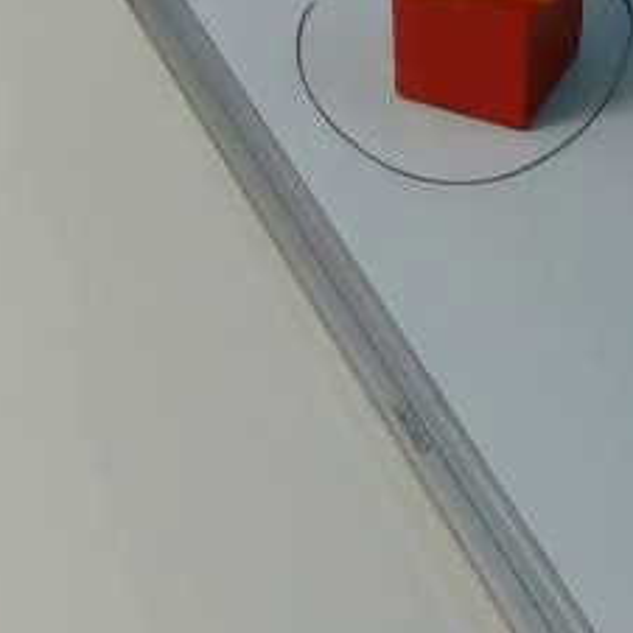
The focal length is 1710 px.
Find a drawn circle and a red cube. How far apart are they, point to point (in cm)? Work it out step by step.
Drawn circle: at (429, 144), depth ≈ 59.2 cm
Red cube: at (485, 57), depth ≈ 57.4 cm
Offset across the image ≈ 3.1 cm
Depth offset = 59.2 - 57.4 = 1.8 cm
Distance = √(offset across the image² + depth offset²) = √(3.1² + 1.8²) = 3.6 cm
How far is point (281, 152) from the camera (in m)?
0.595
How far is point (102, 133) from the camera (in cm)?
61.5
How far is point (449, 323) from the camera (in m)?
0.536
